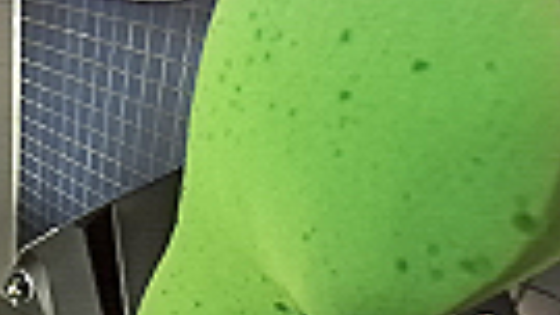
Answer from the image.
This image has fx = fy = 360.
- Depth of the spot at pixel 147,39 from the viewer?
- approximately 0.761 metres
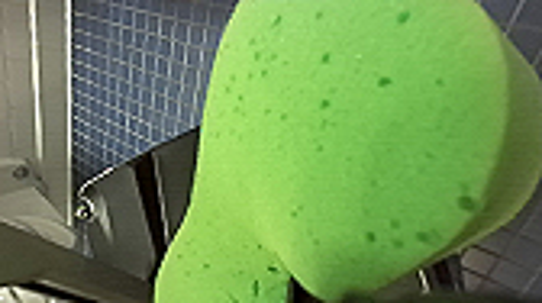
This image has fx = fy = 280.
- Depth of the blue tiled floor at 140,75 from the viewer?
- approximately 0.876 metres
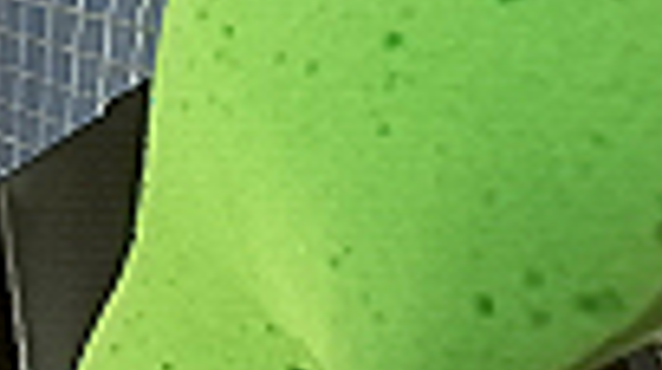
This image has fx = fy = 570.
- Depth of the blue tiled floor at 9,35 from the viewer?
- approximately 0.790 metres
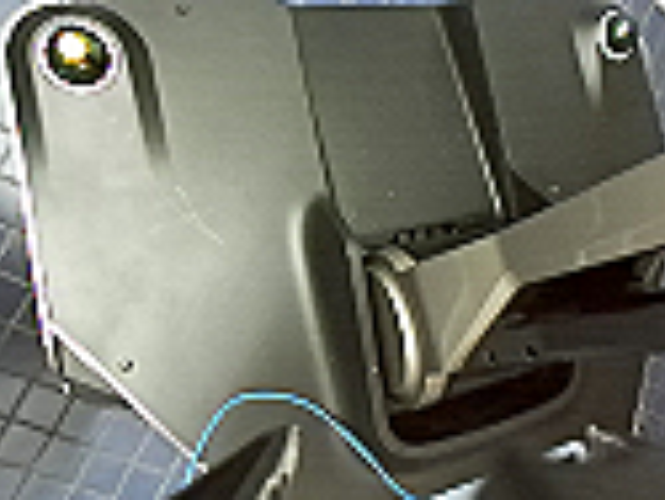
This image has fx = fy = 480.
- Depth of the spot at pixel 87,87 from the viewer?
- approximately 0.364 metres
